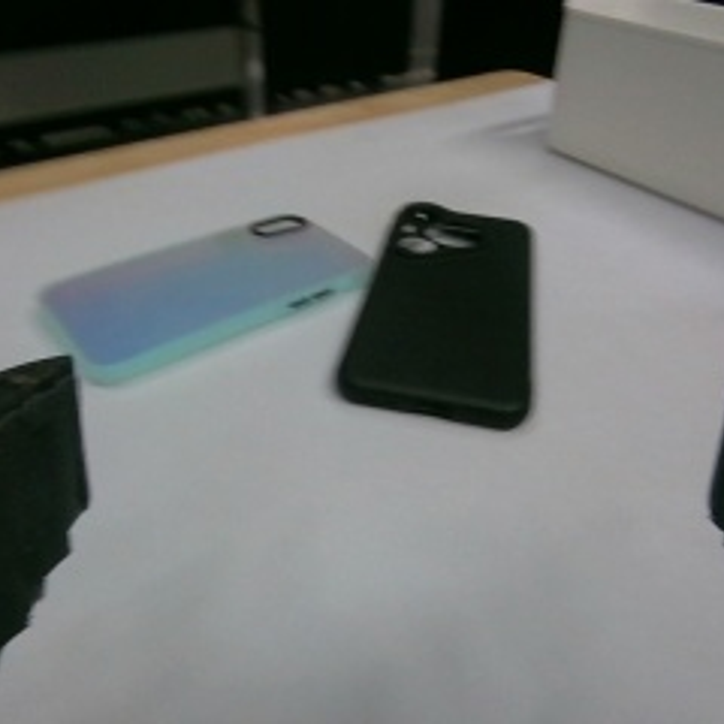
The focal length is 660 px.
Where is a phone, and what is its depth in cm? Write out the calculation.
Pixel: (438, 357)
Endpoints: (367, 298), (530, 328)
Span in pixels = √((530 − 367)² + (328 − 298)²) = 166 px
Real span ≈ 7.3 cm
Depth = focal length × real span ÷ span in pixels = 660 × 7.3 ÷ 166 = 29.0 cm
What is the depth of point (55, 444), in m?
0.082
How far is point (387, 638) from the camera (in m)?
0.183
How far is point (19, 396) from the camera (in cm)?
7.9
